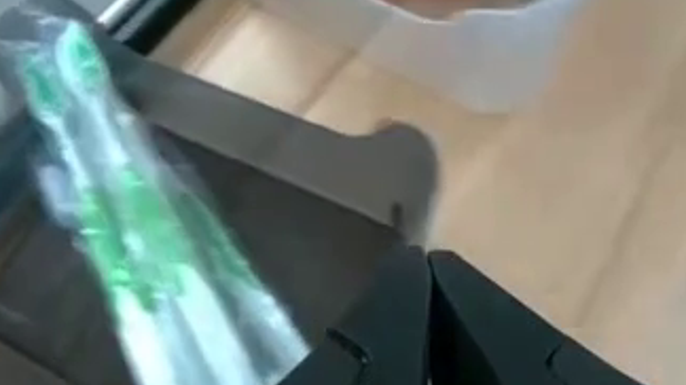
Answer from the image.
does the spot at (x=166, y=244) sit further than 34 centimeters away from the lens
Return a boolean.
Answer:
False
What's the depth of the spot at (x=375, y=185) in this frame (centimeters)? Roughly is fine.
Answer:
31 centimeters.
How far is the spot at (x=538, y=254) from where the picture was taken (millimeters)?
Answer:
281 millimeters.
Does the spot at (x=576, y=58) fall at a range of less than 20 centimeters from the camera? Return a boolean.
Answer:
False
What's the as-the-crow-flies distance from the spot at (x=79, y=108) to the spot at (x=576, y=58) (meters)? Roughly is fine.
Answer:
0.22 meters.
